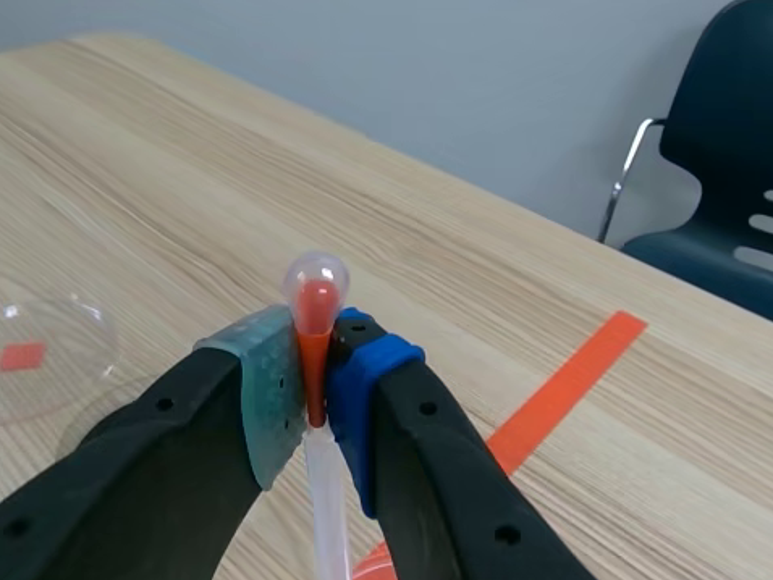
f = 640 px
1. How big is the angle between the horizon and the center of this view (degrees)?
37°
